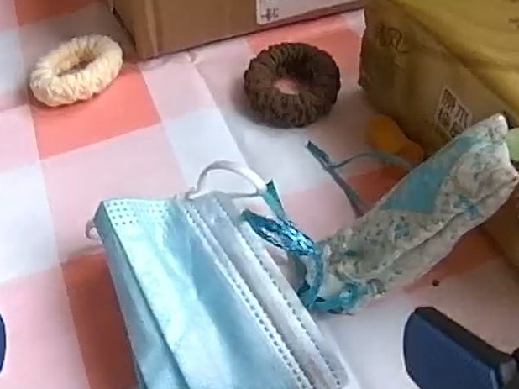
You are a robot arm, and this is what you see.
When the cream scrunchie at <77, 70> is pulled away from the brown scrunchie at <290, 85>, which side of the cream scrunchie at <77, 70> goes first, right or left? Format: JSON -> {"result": "left"}
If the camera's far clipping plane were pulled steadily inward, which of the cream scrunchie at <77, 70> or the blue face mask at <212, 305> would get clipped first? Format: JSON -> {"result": "the cream scrunchie"}
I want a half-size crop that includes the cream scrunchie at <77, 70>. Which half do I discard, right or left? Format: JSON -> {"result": "right"}
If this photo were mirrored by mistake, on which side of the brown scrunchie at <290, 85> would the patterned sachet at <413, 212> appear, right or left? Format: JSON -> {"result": "left"}
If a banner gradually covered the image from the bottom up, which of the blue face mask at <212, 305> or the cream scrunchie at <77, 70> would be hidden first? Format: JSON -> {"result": "the blue face mask"}
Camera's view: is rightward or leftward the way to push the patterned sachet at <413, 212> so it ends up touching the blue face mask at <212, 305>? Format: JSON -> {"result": "leftward"}
